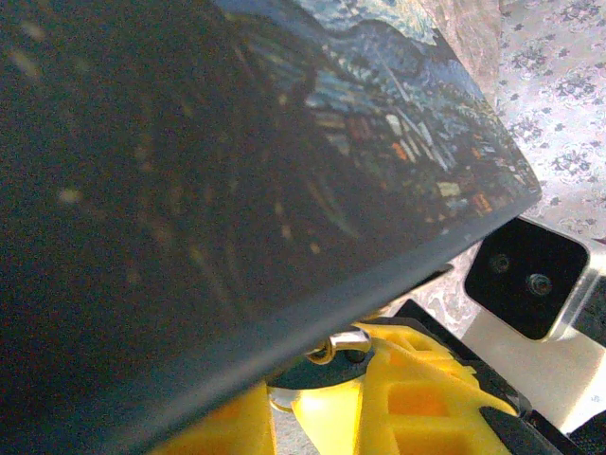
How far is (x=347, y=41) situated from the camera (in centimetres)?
8.5

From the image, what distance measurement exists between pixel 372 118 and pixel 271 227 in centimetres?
3.7

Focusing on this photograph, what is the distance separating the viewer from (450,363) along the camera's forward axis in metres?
0.135

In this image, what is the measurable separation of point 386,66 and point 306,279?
0.058 meters

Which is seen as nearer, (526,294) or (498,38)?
(526,294)

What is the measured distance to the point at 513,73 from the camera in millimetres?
618

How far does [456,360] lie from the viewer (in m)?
0.141

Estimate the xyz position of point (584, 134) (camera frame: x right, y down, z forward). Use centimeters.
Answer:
(42.0, -14.2, 55.7)

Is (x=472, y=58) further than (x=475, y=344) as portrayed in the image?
Yes

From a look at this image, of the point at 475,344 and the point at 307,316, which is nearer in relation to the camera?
the point at 307,316

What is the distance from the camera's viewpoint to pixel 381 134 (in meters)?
0.082

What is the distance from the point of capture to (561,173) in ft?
1.882

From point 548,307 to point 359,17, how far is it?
0.401ft

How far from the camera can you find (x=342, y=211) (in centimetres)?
7.1

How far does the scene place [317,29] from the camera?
3.18 inches

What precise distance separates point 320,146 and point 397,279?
30 millimetres

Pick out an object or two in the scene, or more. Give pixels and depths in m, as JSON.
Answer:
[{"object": "padlock", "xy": [311, 373], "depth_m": 0.098}, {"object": "box", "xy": [237, 142], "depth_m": 0.064}]

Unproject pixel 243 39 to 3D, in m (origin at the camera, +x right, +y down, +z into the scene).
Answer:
(-0.012, -0.036, 0.070)
